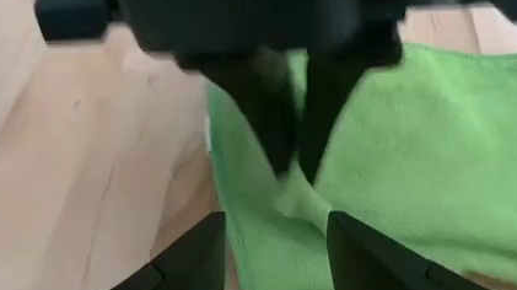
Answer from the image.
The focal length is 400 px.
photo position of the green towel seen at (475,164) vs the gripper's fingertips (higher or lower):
higher
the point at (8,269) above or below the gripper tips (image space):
below
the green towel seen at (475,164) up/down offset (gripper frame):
2 centimeters down
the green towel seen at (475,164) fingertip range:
15 centimeters
